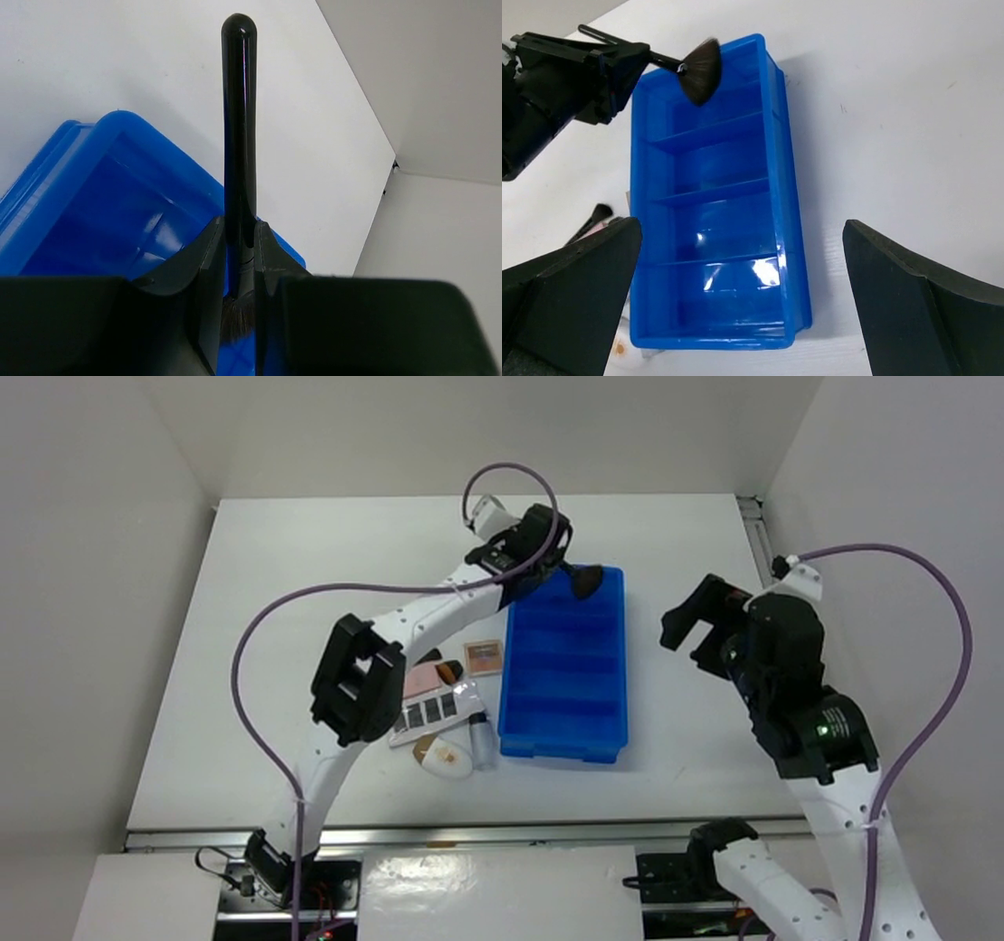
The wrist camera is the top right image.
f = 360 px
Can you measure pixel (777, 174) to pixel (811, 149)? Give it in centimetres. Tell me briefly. Around 9.8 centimeters, point to point.
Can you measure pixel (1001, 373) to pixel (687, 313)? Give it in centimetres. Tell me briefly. Around 45.3 centimeters, point to point.
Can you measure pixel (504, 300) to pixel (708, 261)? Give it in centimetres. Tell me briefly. Around 38.7 centimeters, point to point.
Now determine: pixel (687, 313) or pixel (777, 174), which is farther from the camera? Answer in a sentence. Pixel (687, 313), it's more distant.
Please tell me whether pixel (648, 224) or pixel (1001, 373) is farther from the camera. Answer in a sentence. Pixel (648, 224) is more distant.
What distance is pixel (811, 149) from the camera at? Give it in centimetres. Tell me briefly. 44.8 centimeters.
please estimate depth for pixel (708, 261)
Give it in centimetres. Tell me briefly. 45.5 centimeters or so.
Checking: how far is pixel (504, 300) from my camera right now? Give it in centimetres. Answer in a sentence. Pixel (504, 300) sits about 7.4 centimeters away.
